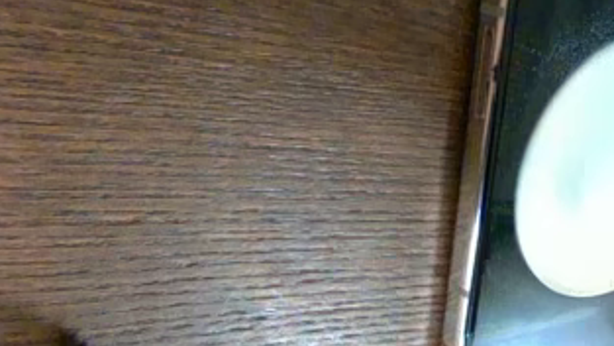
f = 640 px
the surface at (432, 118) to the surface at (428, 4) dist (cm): 1.9
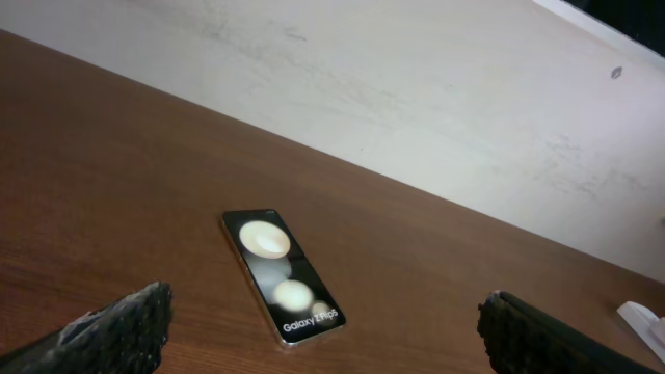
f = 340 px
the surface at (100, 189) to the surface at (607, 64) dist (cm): 76.4
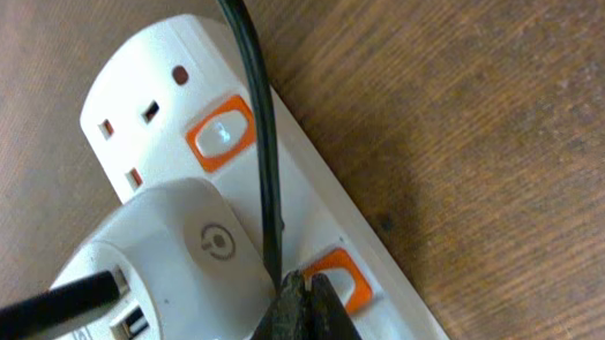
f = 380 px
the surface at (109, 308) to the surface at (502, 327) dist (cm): 10.0
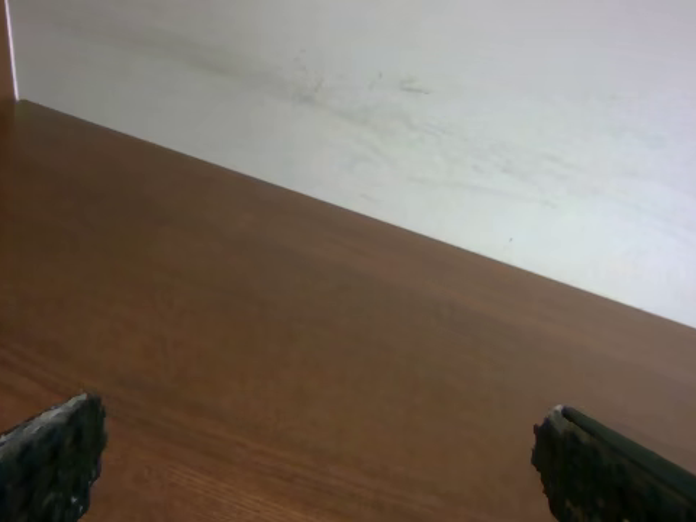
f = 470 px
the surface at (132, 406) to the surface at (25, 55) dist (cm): 58.0
